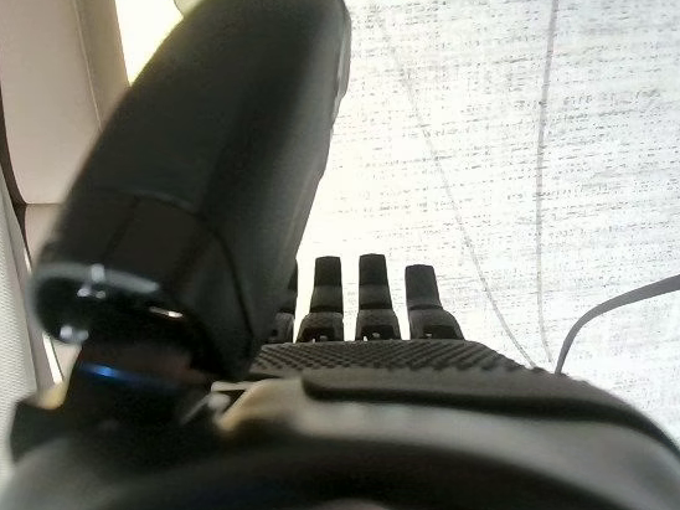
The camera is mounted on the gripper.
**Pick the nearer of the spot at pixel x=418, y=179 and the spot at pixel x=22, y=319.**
The spot at pixel x=22, y=319

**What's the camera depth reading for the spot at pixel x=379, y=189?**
635 millimetres

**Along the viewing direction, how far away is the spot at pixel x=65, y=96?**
362 millimetres

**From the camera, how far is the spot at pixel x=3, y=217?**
336 millimetres

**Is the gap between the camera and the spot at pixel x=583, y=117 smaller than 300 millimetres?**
No

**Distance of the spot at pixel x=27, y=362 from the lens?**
383 millimetres

